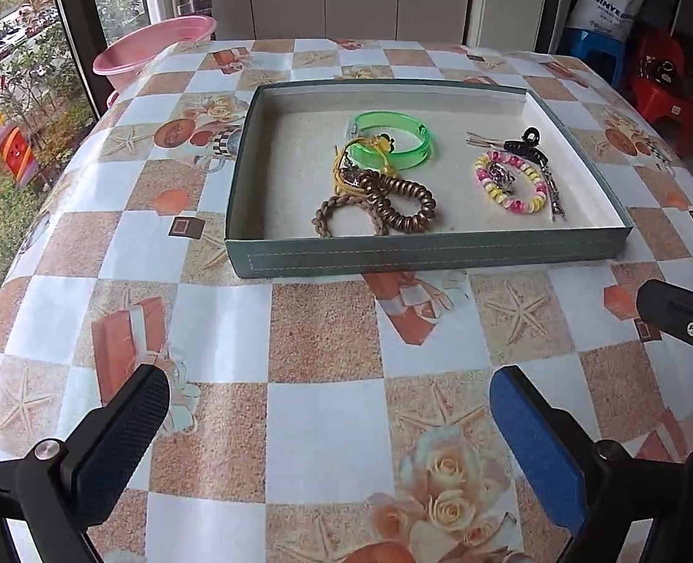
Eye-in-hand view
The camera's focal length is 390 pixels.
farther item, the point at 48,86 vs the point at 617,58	the point at 617,58
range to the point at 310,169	30.8 cm
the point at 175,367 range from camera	20.4 cm
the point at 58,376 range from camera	18.5 cm
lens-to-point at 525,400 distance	9.1 cm
